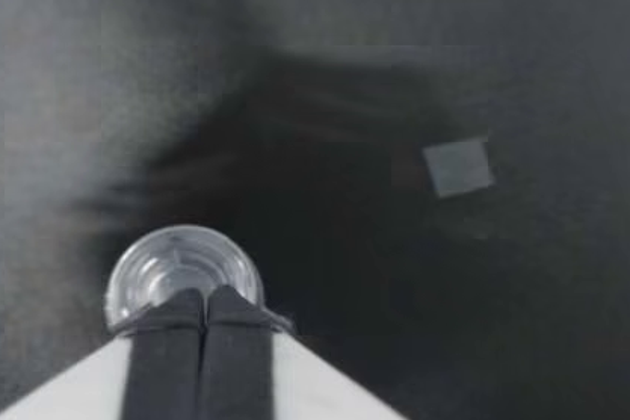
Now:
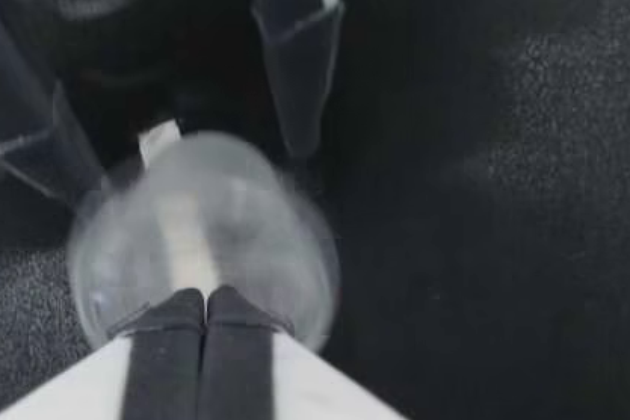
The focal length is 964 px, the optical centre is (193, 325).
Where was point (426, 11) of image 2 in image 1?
[313, 207]
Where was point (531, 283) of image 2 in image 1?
[365, 375]
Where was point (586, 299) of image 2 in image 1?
[397, 387]
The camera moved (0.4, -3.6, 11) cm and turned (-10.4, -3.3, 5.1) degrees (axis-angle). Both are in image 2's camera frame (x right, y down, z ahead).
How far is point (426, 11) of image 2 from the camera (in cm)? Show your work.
Same point in image 1: (313, 207)
Lens distortion: small
With the camera's turn undone = (313, 207) rotated by (10.4, 3.3, -5.1) degrees = (356, 8)
Shift in x = 356 - 426 = -70 px
Pixels from centre = 356 - 193 = 163 px
Depth = (focal length × move right - pixels from centre × move ahead) / shift = (964 × 0.4 - 163 × 11) / (-70) = (385.6 - 1793) / (-70) = -1407.4 / (-70) = 20.1 cm
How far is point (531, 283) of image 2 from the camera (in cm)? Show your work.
Same point in image 1: (365, 375)
Lens distortion: small
With the camera's turn undone = (365, 375) rotated by (10.4, 3.3, -5.1) degrees = (421, 181)
Shift in x = 421 - 531 = -110 px
Pixels from centre = 421 - 193 = 228 px
Depth = (focal length × move right - pixels from centre × move ahead) / shift = (964 × 0.4 - 228 × 11) / (-110) = (385.6 - 2508) / (-110) = -2122.4 / (-110) = 19.3 cm
